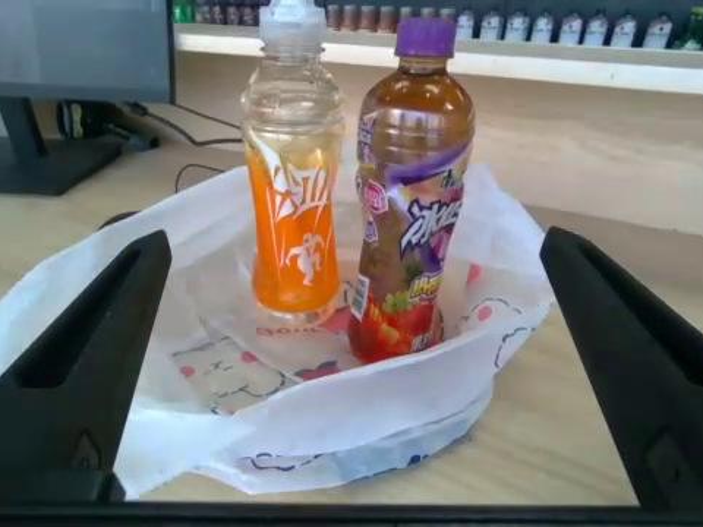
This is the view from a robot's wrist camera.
How much distance separates the camera from the spot at [81, 360]? Use inches. Round it. Answer in JSON.
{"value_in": 3}
In terms of distance to the camera, which is greater: the spot at [10, 327] or the spot at [44, 444]? Answer in JSON.
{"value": "spot at [10, 327]"}
the spot at [79, 136] or the spot at [627, 412] nearer to camera
Answer in JSON.
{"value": "spot at [627, 412]"}
Could you tell me how far apart the spot at [627, 412] and the spot at [44, 444] really are? Use inches. Round it. Answer in JSON.
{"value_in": 4}
State how much farther from the camera the spot at [629, 138] is than the spot at [98, 482]. Use inches. Round it. Answer in JSON.
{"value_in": 18}
From the spot at [10, 327], how far is the spot at [79, 136]? Use inches. Round it. Answer in JSON.
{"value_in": 24}
